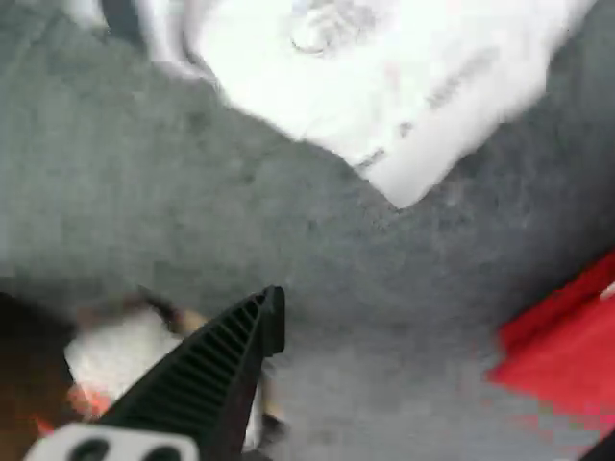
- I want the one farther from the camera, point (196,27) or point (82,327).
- Point (82,327)
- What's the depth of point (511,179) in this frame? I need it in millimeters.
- 182 millimeters
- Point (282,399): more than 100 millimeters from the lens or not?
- Yep
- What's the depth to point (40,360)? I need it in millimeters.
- 253 millimeters
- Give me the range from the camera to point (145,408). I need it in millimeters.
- 85 millimeters
